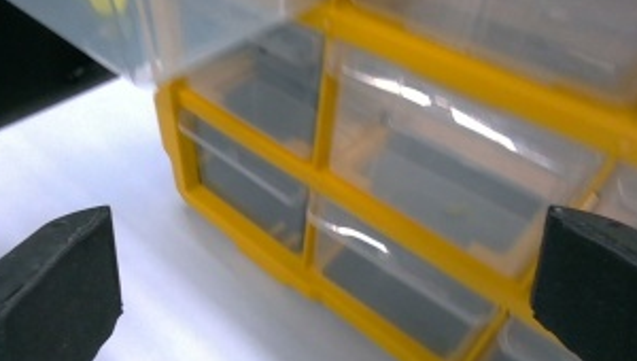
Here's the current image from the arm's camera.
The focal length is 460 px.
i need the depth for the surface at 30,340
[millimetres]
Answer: Roughly 61 millimetres.
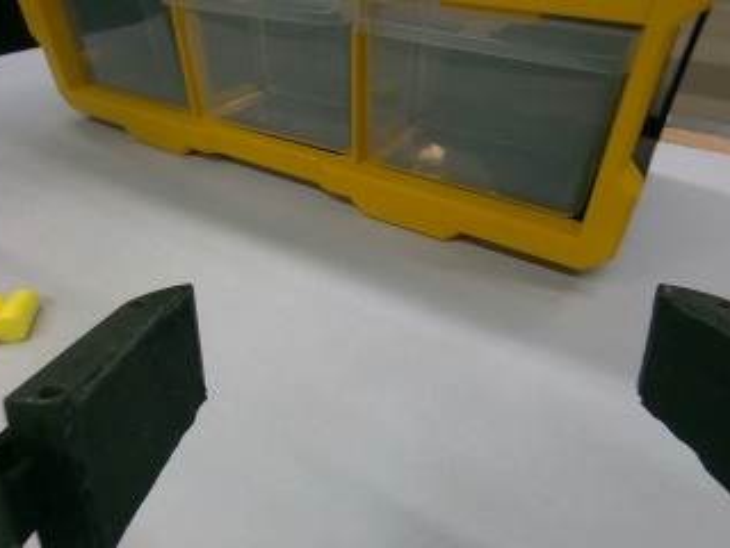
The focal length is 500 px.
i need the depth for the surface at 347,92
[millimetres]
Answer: Roughly 252 millimetres.
